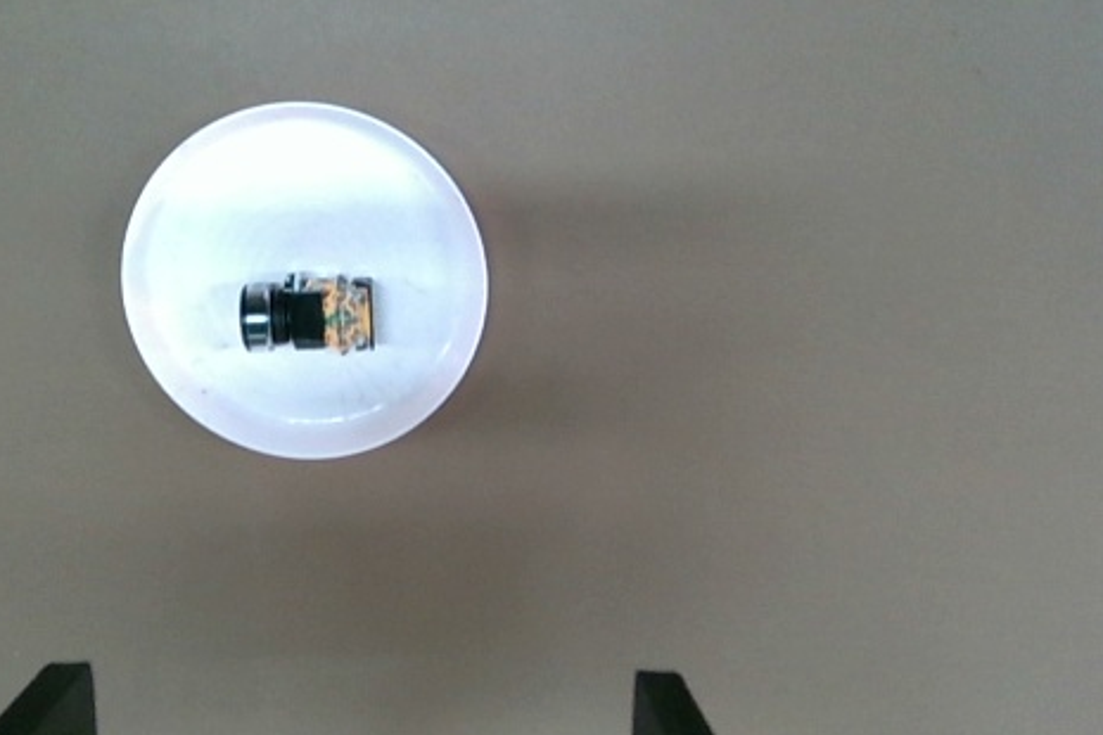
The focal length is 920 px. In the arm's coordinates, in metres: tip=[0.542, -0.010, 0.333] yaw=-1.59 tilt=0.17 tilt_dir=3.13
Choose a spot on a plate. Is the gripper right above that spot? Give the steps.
Plate: at (276, 190)
Spot straight below the gripper: (403, 295)
Gap right in the picture: about -0.064 m
Gap up in the picture: about 0.056 m
Picture right, in the arm's axes = (cos(yaw), sin(yaw)) = (cos(-1.59), sin(-1.59)) = (-0.019, -1.000)
Picture up, in the arm's axes = (-sin(yaw), cos(yaw)) = (1.000, -0.019)
Move = gap right * picture right + gap up * picture up = -0.064 * (-0.019, -1.000) + 0.056 * (1.000, -0.019) = (0.057, 0.063) m
Target = tip + move = (0.542, -0.010) + (0.057, 0.063) = (0.599, 0.053) m
Length of the move = sqrt(0.057^2 + 0.063^2) = 0.085 m
Lined up (within 0.02 m)? 0.085 >= 0.02, so no
